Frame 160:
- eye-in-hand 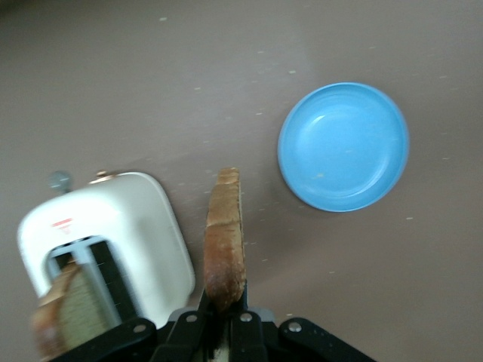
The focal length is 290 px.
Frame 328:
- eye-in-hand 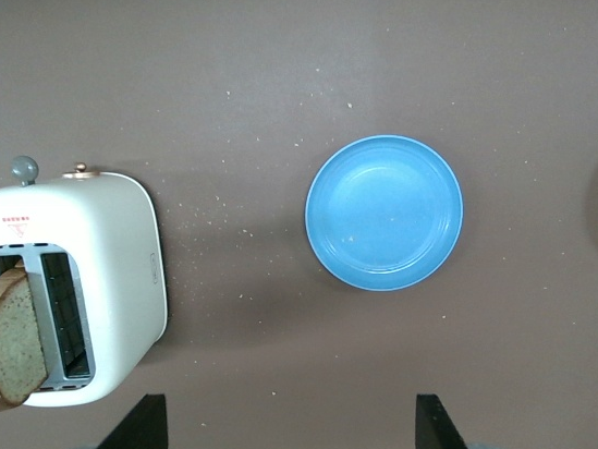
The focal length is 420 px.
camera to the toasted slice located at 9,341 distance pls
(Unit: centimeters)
36.0 cm
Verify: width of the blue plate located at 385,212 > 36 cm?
no
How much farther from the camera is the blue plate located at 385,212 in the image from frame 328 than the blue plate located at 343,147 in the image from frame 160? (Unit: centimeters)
8.1 cm
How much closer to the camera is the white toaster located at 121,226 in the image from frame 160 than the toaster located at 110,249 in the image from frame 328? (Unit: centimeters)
8.9 cm
